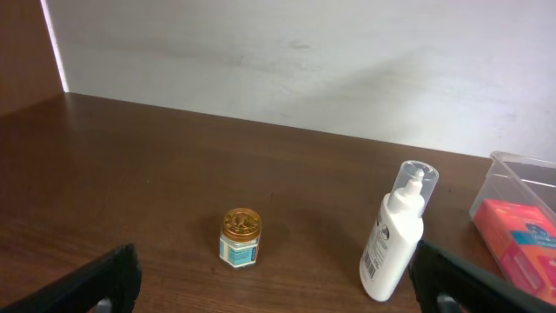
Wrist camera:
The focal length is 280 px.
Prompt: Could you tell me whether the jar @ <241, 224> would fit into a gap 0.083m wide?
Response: yes

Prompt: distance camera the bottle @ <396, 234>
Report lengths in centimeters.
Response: roughly 23.1cm

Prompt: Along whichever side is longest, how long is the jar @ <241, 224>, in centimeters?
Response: roughly 6.0cm

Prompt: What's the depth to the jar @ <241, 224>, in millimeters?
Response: roughly 276mm

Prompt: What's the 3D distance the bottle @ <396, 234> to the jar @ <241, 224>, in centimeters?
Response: roughly 14.0cm

